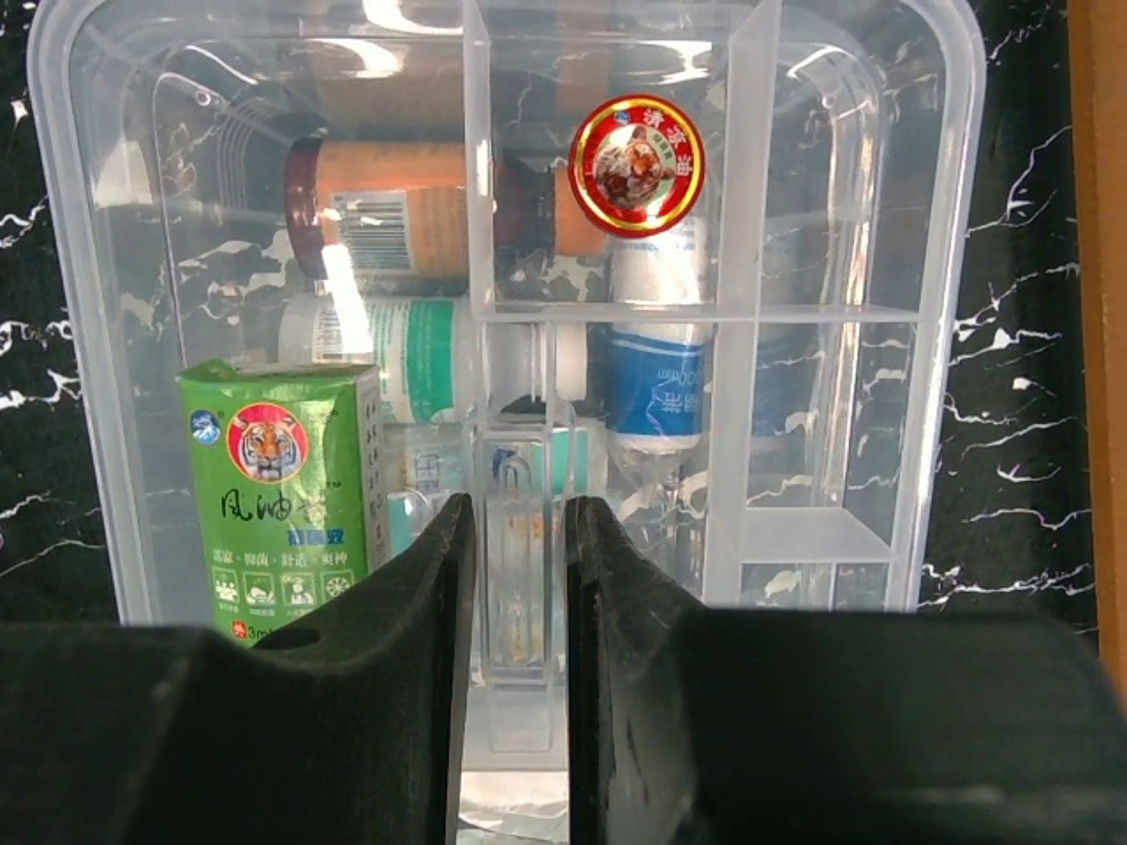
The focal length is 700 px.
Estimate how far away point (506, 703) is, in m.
0.144
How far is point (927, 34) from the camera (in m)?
0.112
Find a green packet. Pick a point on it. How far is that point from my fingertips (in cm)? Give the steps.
Where the fingertips would meet: at (526, 507), depth ~ 14.9 cm
Green packet: at (284, 439), depth ~ 12.4 cm
Ahead = object depth - fingertip depth = 12.4 - 14.9 = -2.5 cm
Right of the fingertips ~ -4.2 cm
Down from the fingertips ~ -1.5 cm
Distance = sqrt(ahead**2 + right**2 + down**2) = sqrt((-2.5)**2 + (-4.2)**2 + (-1.5)**2) = 5.1 cm
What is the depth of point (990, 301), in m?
0.270
